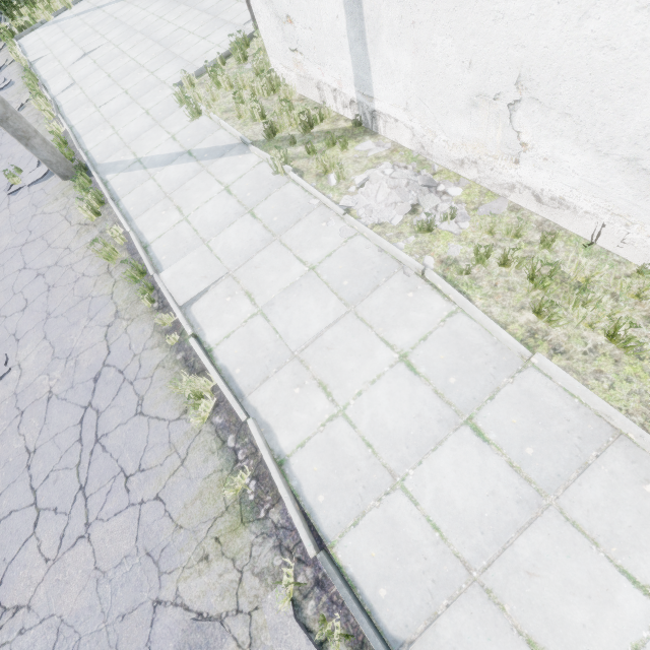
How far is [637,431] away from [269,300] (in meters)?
4.48

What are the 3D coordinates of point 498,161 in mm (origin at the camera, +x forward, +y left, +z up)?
(4469, -2381, 2241)

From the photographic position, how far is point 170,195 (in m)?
6.93

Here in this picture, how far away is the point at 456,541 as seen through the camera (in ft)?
10.3

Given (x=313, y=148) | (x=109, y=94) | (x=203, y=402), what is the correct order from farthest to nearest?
(x=109, y=94), (x=313, y=148), (x=203, y=402)

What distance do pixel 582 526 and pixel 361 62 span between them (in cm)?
677

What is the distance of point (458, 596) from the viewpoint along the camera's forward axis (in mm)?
2953

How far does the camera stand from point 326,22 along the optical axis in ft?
17.5

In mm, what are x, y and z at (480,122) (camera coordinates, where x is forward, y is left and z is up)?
(4281, -2054, 2669)

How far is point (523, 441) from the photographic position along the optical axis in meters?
3.36

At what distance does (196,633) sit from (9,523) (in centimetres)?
322

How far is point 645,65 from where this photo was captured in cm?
272

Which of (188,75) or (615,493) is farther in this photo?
(188,75)

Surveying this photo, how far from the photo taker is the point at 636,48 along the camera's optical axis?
106 inches

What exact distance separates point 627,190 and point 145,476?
21.4ft

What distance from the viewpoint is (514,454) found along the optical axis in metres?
3.33

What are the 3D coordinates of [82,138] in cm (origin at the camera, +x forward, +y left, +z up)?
(927, 691, 531)

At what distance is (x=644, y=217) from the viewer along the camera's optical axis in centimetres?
348

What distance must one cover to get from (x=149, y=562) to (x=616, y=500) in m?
4.88

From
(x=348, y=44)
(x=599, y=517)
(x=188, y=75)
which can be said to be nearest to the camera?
(x=599, y=517)

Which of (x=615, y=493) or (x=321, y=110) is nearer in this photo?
(x=615, y=493)

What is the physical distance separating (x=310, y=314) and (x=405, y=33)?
394 cm

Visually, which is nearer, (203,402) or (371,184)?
(203,402)
